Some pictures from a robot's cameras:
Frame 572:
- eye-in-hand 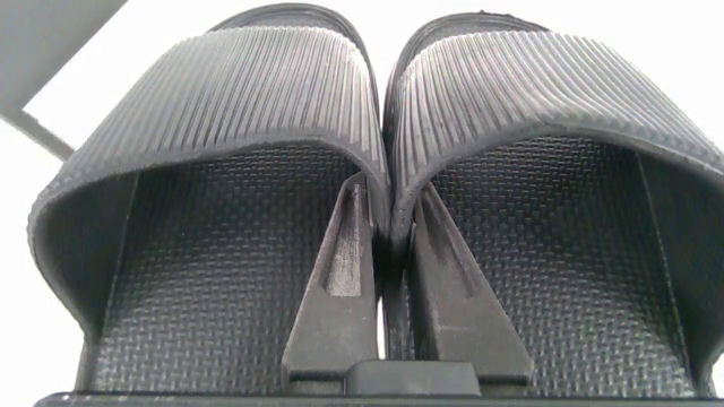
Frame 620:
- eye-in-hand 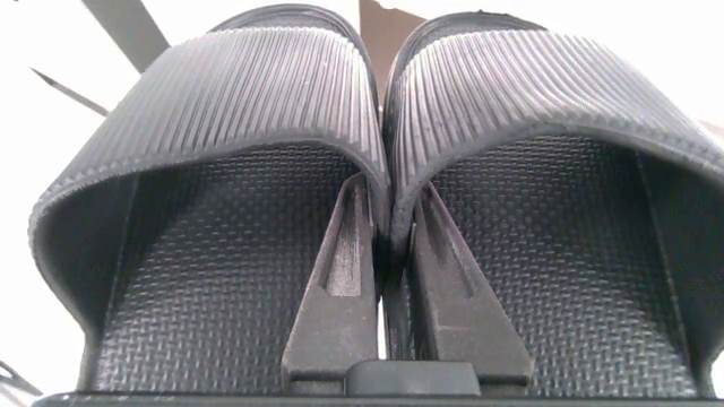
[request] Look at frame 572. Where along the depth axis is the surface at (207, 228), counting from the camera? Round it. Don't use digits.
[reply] twelve centimetres
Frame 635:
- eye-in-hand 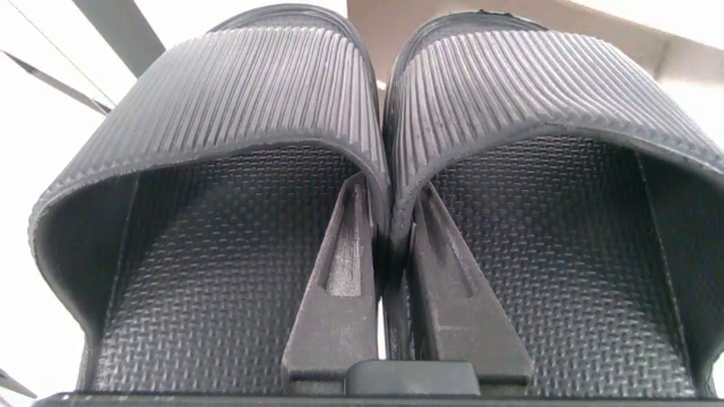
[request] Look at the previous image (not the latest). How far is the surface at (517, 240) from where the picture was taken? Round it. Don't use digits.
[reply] twelve centimetres
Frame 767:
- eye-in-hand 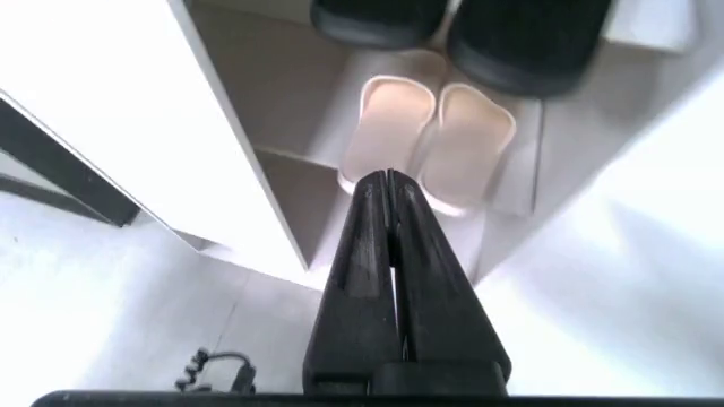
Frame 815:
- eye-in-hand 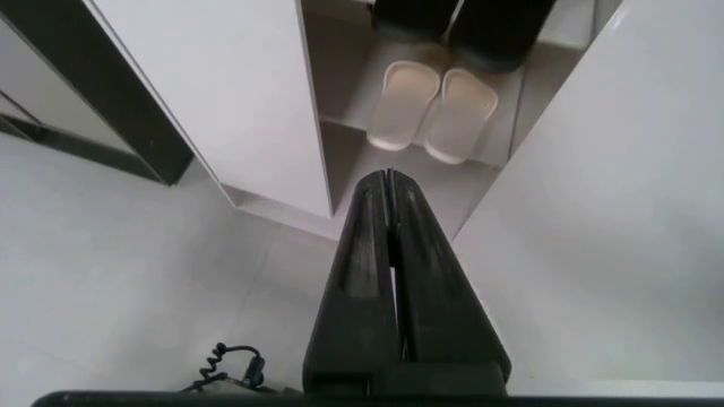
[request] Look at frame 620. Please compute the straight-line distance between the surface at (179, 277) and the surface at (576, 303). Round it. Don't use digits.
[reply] twelve centimetres
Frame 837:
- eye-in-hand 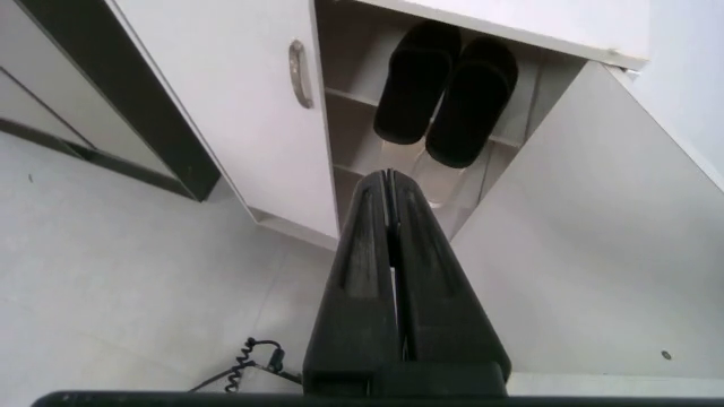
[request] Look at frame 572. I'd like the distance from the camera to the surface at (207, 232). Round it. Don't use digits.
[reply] twelve centimetres
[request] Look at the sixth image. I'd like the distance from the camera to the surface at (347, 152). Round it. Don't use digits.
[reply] seventy-seven centimetres
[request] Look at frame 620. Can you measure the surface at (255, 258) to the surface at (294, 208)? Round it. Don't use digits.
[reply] two centimetres
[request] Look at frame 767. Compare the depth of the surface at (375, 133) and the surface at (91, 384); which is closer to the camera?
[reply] the surface at (375, 133)
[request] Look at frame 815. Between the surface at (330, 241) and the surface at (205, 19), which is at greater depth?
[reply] the surface at (330, 241)
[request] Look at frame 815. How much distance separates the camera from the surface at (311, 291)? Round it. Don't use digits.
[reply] eighty-five centimetres
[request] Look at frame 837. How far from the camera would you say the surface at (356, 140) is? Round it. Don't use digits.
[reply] seventy-eight centimetres
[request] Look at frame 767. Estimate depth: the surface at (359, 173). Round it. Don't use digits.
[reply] forty-five centimetres
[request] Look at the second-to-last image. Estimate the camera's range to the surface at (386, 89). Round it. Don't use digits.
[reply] sixty-one centimetres
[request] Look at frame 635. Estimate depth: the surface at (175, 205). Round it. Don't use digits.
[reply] twelve centimetres
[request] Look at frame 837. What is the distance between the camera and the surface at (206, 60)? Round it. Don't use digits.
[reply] fifty-three centimetres
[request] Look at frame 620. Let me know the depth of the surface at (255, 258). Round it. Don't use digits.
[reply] twelve centimetres
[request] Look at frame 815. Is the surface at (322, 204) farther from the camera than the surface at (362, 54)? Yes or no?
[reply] yes
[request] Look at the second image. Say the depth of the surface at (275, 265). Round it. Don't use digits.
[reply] eleven centimetres
